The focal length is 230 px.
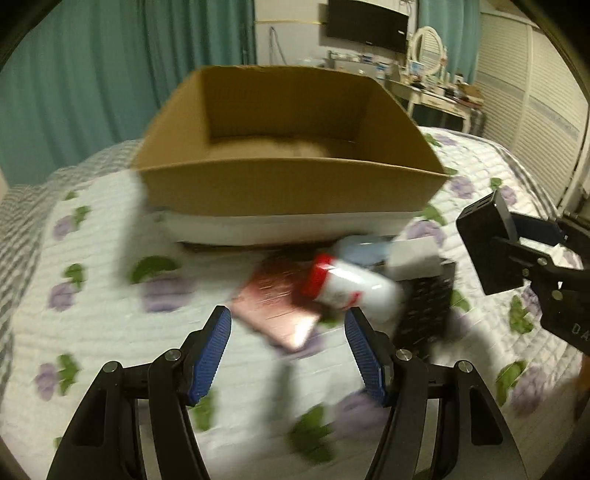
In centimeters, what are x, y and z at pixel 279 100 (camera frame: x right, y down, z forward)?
(-0.8, -19.1, 23.8)

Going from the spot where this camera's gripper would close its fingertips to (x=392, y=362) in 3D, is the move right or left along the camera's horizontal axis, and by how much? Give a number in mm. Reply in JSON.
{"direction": "right", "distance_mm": 39}

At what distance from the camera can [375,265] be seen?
7.44 inches

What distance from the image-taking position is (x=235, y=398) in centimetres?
13.3

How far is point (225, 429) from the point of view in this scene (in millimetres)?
114

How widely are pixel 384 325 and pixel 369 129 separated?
23.3 cm

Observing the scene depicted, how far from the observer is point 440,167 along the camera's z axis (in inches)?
5.52

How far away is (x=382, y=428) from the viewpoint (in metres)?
0.10

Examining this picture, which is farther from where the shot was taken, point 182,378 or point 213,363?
point 213,363

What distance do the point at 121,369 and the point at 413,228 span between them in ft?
0.90

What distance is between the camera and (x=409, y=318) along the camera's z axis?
0.16 metres

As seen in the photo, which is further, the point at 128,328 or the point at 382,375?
the point at 128,328

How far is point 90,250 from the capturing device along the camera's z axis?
7.37 inches

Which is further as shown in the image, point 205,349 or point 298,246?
point 298,246

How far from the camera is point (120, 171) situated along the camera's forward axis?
26.8 cm

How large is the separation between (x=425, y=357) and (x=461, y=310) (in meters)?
0.07

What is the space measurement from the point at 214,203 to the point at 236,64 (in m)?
2.04

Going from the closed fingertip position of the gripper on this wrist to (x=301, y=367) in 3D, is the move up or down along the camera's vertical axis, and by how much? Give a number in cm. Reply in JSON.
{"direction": "down", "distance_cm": 5.0}

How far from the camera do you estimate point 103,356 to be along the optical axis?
5.15 inches

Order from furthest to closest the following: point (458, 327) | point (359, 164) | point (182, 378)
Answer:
point (458, 327) > point (359, 164) > point (182, 378)

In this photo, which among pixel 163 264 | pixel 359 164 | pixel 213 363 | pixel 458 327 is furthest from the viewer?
pixel 163 264

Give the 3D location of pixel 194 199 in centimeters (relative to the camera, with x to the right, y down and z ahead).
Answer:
(-5.7, -3.3, 12.9)

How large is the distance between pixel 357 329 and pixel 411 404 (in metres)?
0.05

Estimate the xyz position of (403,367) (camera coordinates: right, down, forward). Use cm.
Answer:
(4.2, 4.1, 6.6)

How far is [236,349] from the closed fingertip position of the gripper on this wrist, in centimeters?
6.0

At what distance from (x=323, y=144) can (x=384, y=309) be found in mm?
230

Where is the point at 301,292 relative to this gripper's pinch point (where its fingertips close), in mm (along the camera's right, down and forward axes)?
(13, -2, 56)
